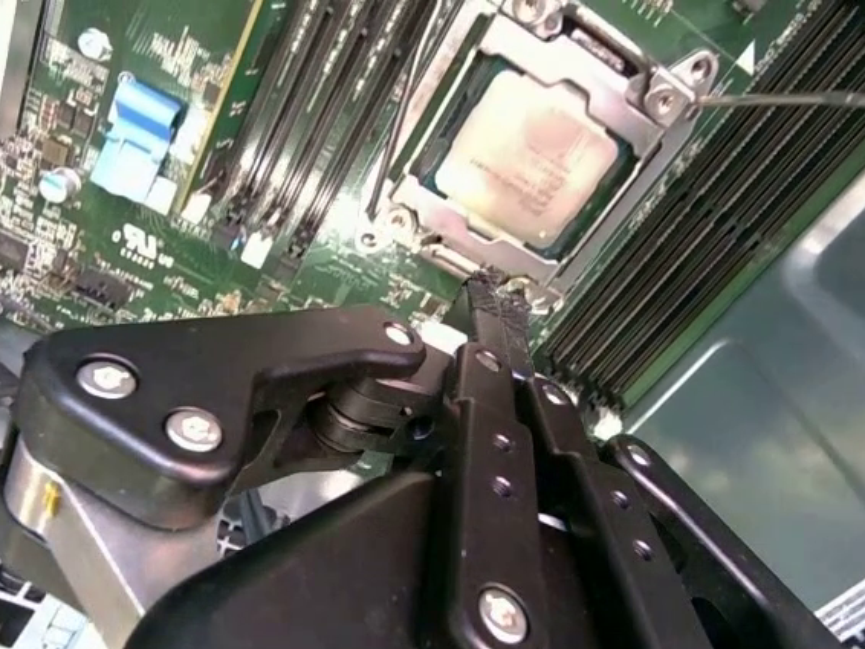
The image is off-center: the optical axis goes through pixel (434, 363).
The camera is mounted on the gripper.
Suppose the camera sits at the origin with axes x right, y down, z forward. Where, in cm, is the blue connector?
(-8.7, -6.9, 17.7)
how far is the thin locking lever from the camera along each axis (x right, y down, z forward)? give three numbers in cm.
(8.2, -5.8, 13.3)
